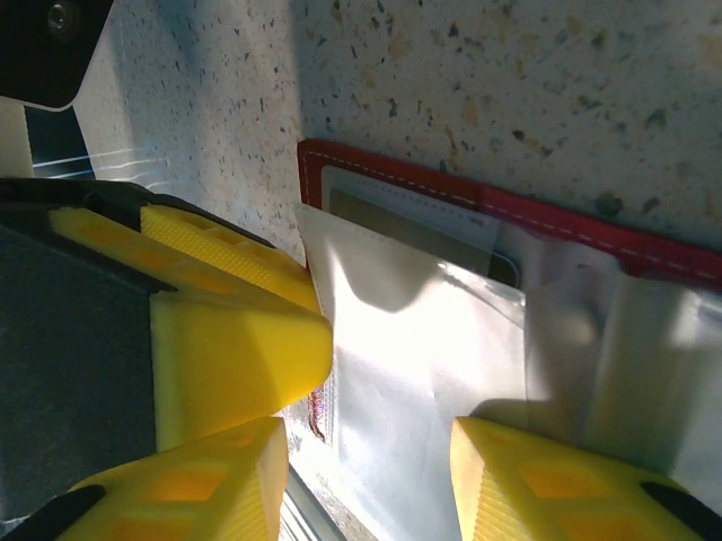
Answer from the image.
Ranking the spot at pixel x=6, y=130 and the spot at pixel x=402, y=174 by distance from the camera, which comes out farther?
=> spot at pixel x=6, y=130
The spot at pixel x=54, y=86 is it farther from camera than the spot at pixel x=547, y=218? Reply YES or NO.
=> YES.
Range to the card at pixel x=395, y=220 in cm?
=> 9.4
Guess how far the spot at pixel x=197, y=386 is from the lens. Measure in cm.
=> 7.9
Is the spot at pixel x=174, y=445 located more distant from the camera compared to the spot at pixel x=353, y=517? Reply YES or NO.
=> NO.
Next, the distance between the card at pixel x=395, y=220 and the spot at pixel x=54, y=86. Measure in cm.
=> 9.4
